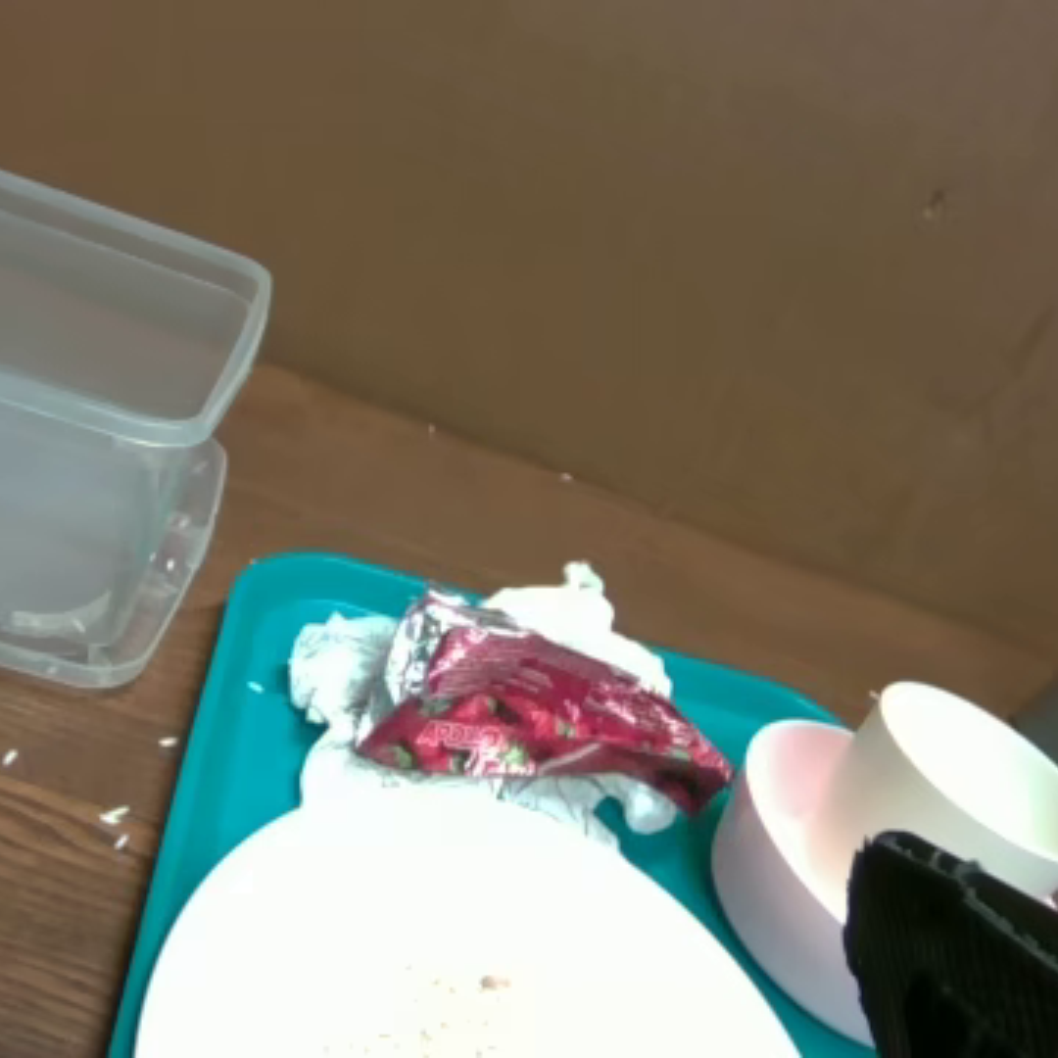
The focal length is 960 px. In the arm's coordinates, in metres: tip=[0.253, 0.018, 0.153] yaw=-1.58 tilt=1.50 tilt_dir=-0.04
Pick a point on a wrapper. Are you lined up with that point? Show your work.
Wrapper: at (527, 709)
Spot straight below the gripper: below the image
Offset right in the image ≈ 0.094 m
Offset up in the image ≈ 0.192 m
Image right, in the arm's axes = (cos(yaw), sin(yaw)) = (cos(-1.58), sin(-1.58)) = (-0.009, -1.000)
Image up, in the arm's axes = (-sin(yaw), cos(yaw)) = (1.000, -0.009)
Move = offset right · image right + offset up · image up = 0.094 · (-0.009, -1.000) + 0.192 · (1.000, -0.009) = (0.191, -0.096) m
New position = tip + move = (0.253, 0.018) + (0.191, -0.096) = (0.444, -0.078) m
Distance to move = √(0.191² + (-0.096)²) = 0.214 m
Lined up (within 0.02 m)? 0.214 ≥ 0.02, so no
